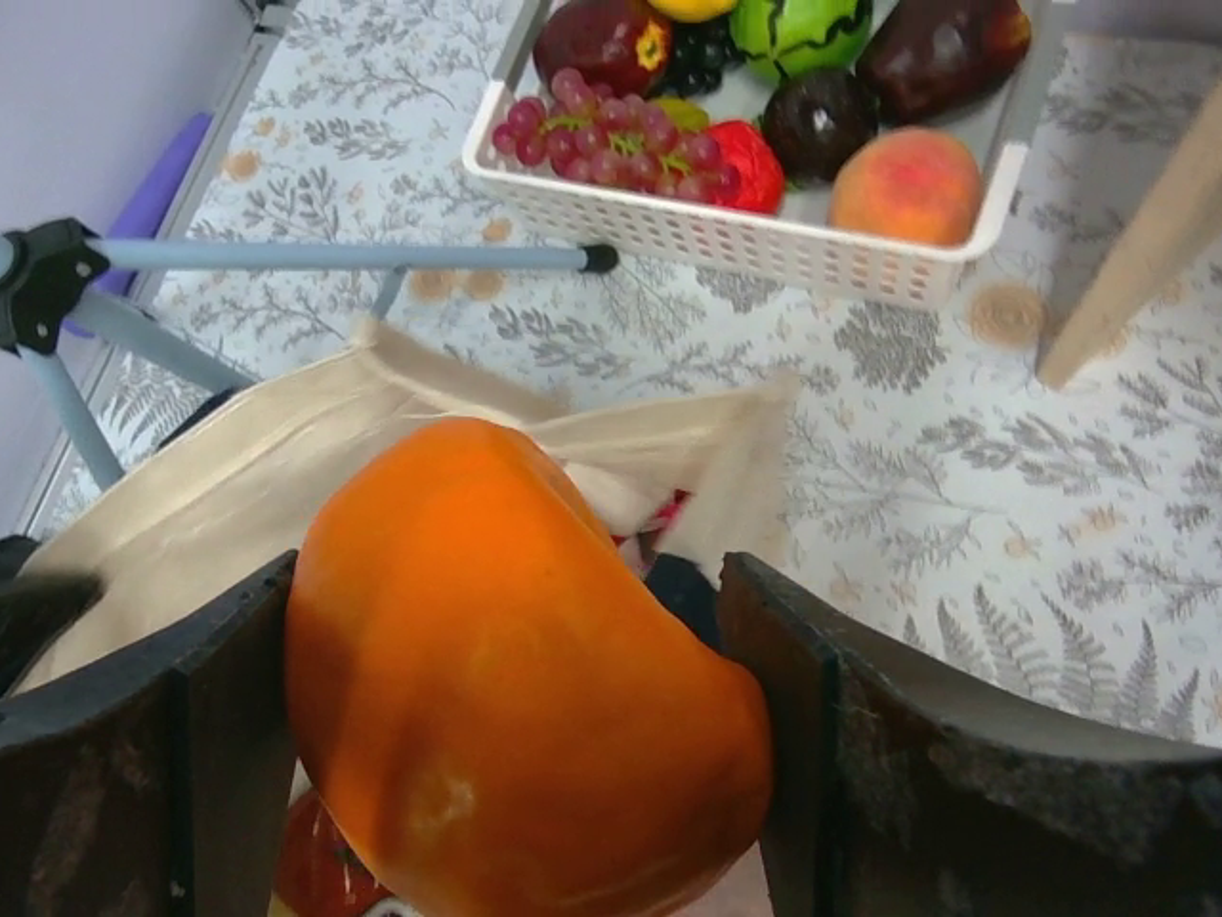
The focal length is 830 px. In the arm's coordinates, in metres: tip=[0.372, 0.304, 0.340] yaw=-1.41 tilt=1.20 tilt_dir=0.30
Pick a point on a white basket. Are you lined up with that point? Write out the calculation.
White basket: pixel (783, 247)
Going straight down, the gripper lands at: (520, 569)
Offset right in the image ~ 0.050 m
Offset up in the image ~ 0.218 m
Image right, in the arm's axes = (cos(yaw), sin(yaw)) = (cos(-1.41), sin(-1.41)) = (0.160, -0.987)
Image up, in the arm's axes = (-sin(yaw), cos(yaw)) = (0.987, 0.160)
Move = offset right * image right + offset up * image up = 0.050 * (0.160, -0.987) + 0.218 * (0.987, 0.160) = (0.223, -0.014) m
Target = tip + move = (0.372, 0.304) + (0.223, -0.014) = (0.595, 0.290) m
Distance to move = sqrt(0.223**2 + (-0.014)**2) = 0.223 m
Lined up (within 0.02 m)? 0.223 >= 0.02, so no
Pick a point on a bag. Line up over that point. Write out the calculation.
Bag: pixel (222, 497)
Going straight down, the gripper lands at: (520, 569)
Offset right in the image ~ -0.160 m
Offset up in the image ~ 0.056 m
Image right, in the arm's axes = (cos(yaw), sin(yaw)) = (cos(-1.41), sin(-1.41)) = (0.160, -0.987)
Image up, in the arm's axes = (-sin(yaw), cos(yaw)) = (0.987, 0.160)
Move = offset right * image right + offset up * image up = -0.160 * (0.160, -0.987) + 0.056 * (0.987, 0.160) = (0.030, 0.167) m
Target = tip + move = (0.372, 0.304) + (0.030, 0.167) = (0.402, 0.471) m
Distance to move = sqrt(0.030**2 + 0.167**2) = 0.170 m
Already lined up (within 0.02 m)? 0.170 >= 0.02, so no
